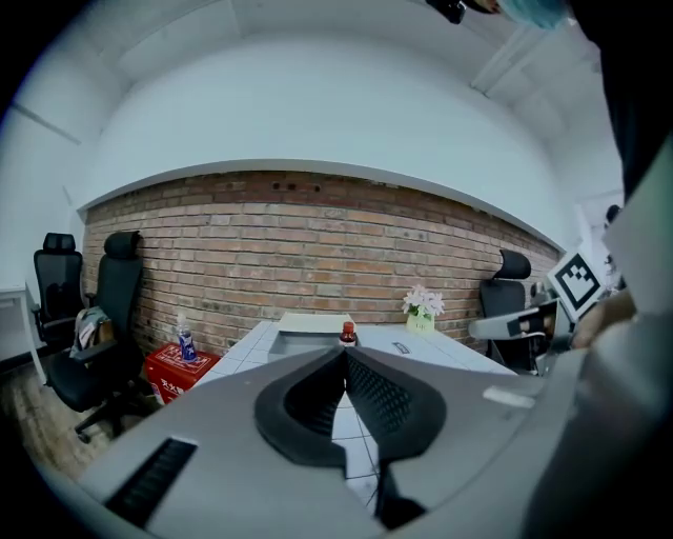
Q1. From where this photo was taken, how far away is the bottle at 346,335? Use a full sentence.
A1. From the lens, the bottle at 346,335 is about 16.4 in away.

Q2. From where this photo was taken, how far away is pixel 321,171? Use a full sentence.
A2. From the lens, pixel 321,171 is about 25.0 in away.

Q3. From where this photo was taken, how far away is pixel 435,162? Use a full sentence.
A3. From the lens, pixel 435,162 is about 23.5 in away.

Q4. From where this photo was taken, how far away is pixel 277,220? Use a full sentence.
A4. From the lens, pixel 277,220 is about 26.6 in away.

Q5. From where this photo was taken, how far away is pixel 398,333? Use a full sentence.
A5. From the lens, pixel 398,333 is about 24.8 in away.

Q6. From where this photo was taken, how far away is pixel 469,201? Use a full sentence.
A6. From the lens, pixel 469,201 is about 27.3 in away.

